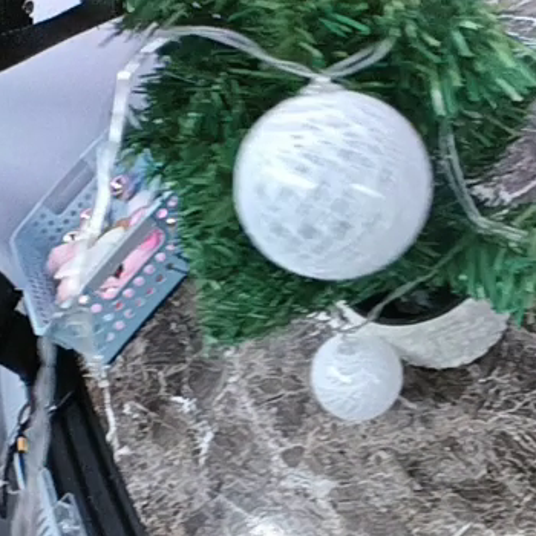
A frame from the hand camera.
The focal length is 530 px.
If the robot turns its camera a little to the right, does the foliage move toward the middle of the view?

yes

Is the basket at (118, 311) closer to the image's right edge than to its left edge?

no

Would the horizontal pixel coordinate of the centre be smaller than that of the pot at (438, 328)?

yes

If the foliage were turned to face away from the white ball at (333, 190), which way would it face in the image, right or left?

right

